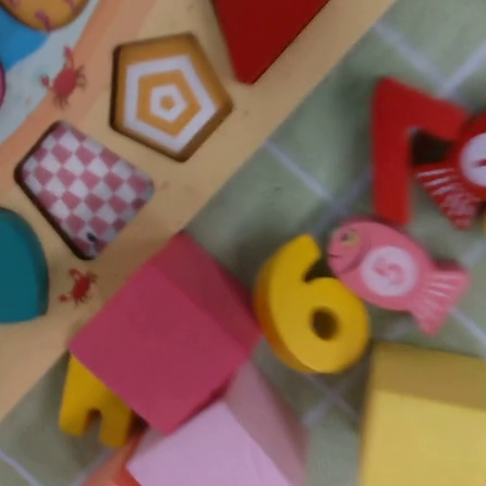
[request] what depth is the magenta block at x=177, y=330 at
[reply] 0.174 m
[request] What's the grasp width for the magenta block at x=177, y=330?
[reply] 0.045 m
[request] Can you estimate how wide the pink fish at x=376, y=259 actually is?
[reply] 0.022 m
